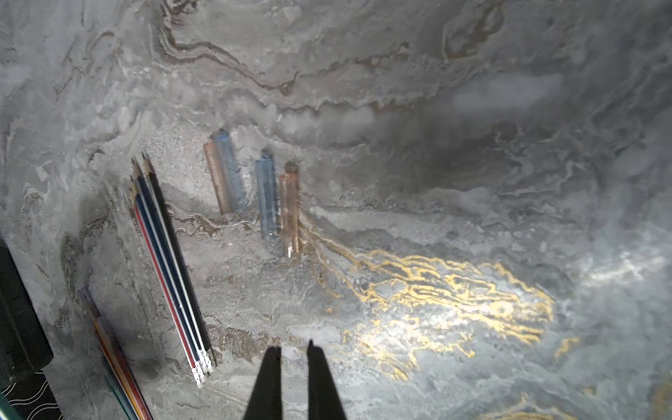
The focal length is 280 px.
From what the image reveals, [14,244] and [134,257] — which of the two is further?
[14,244]

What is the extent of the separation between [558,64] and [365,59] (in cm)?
7.0

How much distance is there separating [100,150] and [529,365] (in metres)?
0.355

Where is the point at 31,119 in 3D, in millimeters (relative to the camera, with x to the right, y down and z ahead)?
(-384, -106, 310)

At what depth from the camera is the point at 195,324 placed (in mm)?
232

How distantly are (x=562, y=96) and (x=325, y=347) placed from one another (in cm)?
16.5

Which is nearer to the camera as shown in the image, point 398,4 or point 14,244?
point 398,4

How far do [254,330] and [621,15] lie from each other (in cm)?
23.5

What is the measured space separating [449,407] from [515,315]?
0.200 ft

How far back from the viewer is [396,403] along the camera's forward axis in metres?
0.170

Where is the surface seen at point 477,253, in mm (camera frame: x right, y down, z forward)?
(61, 18, 133)

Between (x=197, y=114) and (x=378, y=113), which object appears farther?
(x=197, y=114)

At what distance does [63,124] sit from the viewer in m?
0.276

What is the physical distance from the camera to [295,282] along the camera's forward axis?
0.596 feet

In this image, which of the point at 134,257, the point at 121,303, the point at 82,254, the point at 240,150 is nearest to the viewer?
the point at 240,150

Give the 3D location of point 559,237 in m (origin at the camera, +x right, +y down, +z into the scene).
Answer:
(0.084, 0.010, 0.120)

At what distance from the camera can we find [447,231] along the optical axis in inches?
5.36

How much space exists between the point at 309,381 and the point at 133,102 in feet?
0.804

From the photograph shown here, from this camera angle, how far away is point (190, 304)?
23.2 centimetres

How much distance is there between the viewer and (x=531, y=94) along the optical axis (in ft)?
0.370

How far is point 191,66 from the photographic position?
7.02 inches

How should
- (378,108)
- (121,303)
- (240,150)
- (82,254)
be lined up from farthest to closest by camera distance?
(82,254), (121,303), (240,150), (378,108)

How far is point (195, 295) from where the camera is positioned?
0.234 m
